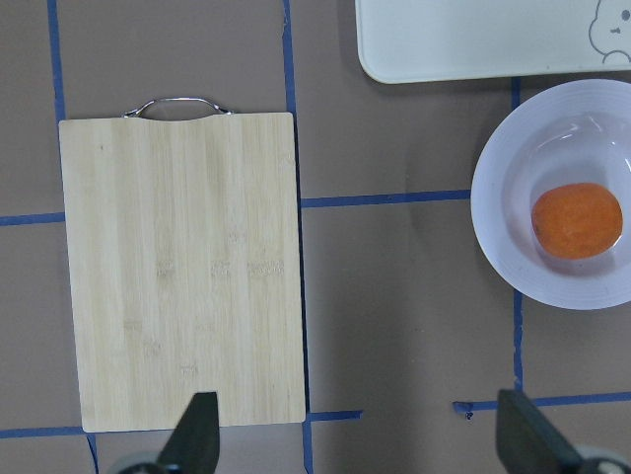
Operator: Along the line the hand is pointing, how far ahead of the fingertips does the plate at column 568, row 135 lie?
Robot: Around 33.0 centimeters forward.
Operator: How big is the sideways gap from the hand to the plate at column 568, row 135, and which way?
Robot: Roughly 24.3 centimeters to the right for the plate at column 568, row 135.
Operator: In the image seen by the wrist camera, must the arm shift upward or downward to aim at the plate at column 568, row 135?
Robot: I'd say up.
